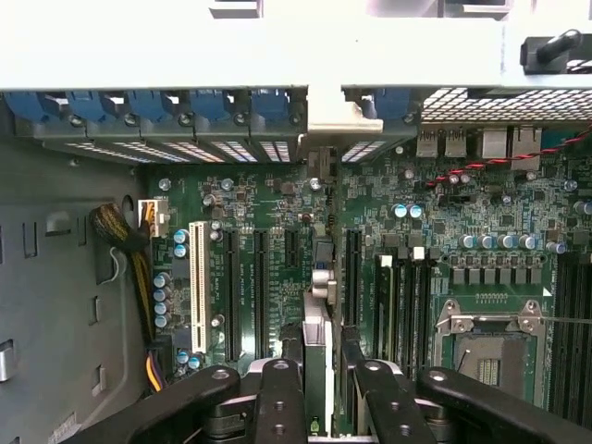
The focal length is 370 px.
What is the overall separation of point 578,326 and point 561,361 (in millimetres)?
26

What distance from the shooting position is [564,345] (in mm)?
247

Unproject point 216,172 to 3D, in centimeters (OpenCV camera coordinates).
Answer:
(-5.2, -3.6, 24.1)

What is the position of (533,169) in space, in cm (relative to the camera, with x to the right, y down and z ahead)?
(14.0, -3.3, 21.1)

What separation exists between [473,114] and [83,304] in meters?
0.221

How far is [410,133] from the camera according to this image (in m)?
0.134

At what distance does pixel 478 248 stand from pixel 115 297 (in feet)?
0.761

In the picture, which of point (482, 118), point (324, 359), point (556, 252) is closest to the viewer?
point (324, 359)

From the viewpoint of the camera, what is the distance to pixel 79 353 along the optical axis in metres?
0.176

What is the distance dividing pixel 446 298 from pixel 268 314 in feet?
0.397

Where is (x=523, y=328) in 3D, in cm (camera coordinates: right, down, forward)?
(15.4, 6.9, 24.3)

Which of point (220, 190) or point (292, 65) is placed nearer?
point (292, 65)

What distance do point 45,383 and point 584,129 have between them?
12.43 inches

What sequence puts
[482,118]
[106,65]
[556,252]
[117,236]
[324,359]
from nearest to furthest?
[106,65], [324,359], [117,236], [482,118], [556,252]

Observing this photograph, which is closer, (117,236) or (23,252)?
(23,252)

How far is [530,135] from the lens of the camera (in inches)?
8.26

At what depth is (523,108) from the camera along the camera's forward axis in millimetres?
171

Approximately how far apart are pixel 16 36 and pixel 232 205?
16.0 centimetres

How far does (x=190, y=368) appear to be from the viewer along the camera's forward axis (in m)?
0.248

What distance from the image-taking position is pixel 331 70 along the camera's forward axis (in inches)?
3.58

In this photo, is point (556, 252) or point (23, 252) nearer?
point (23, 252)

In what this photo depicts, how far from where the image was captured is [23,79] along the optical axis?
9.1 cm

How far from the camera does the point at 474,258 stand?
0.244 meters
